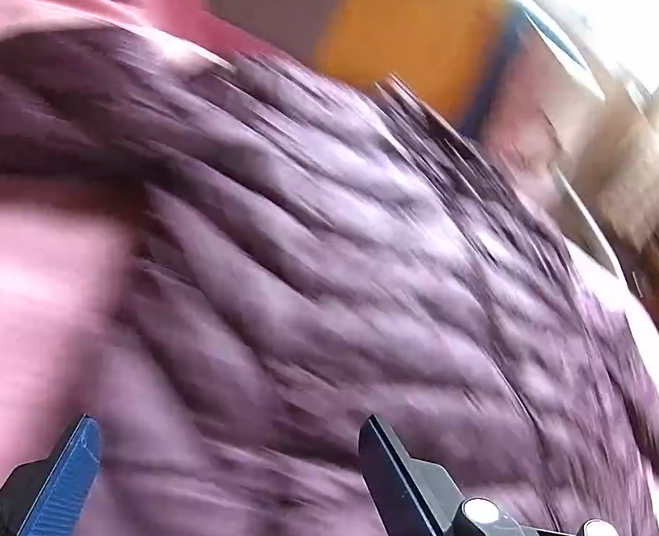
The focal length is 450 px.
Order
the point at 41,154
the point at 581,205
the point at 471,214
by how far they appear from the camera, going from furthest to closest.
the point at 581,205 → the point at 471,214 → the point at 41,154

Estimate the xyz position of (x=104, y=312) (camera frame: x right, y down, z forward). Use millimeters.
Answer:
(-84, 16, 153)

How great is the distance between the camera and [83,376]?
5.20 inches

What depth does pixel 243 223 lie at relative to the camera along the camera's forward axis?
0.676 feet

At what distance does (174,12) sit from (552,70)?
2.967ft

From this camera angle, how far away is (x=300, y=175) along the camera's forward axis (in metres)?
0.255

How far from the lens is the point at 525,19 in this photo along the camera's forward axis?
39.24 inches

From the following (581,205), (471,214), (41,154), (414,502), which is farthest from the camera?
(581,205)

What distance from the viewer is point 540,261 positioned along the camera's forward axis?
406mm

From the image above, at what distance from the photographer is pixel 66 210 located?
0.177 meters

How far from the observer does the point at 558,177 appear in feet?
3.710

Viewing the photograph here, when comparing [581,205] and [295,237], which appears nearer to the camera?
[295,237]

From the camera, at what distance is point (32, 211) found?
167 mm

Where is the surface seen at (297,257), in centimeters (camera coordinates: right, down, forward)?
(-1.5, -0.5, 21.1)

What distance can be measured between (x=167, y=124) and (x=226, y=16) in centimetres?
77.7

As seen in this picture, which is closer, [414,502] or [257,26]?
[414,502]

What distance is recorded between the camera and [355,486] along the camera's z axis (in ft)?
0.486

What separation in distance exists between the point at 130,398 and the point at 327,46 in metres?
0.965

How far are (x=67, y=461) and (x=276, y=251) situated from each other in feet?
0.461

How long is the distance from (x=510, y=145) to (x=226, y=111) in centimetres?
101.6

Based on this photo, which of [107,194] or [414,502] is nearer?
[414,502]

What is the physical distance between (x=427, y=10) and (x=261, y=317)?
102.1 cm

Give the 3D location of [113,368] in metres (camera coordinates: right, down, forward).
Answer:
(-0.073, 0.034, 0.139)
